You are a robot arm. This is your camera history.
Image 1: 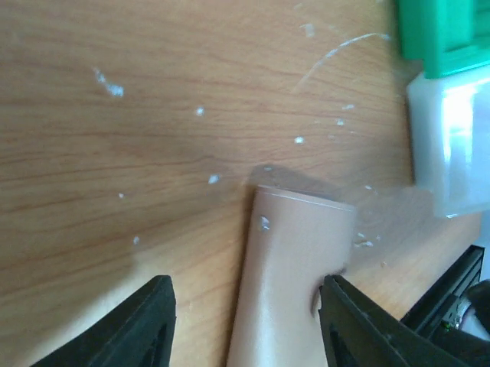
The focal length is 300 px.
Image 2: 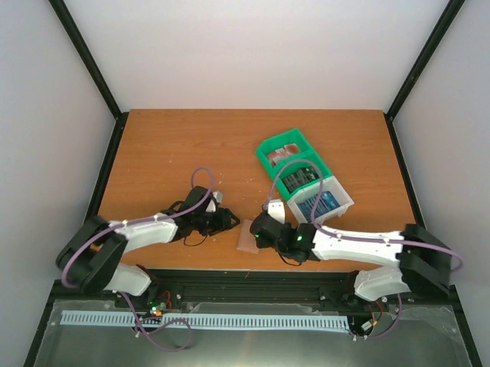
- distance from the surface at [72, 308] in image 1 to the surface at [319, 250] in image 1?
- Somewhere around 106 mm.
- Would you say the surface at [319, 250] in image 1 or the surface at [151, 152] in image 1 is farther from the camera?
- It would be the surface at [319, 250] in image 1.
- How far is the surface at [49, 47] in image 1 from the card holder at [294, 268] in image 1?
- Just about 123 mm.
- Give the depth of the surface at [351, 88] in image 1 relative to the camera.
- Roughly 186 mm.
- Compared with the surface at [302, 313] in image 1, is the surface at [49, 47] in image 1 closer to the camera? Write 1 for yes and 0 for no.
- 1
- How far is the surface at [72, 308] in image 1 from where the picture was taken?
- I'd estimate 92 mm.
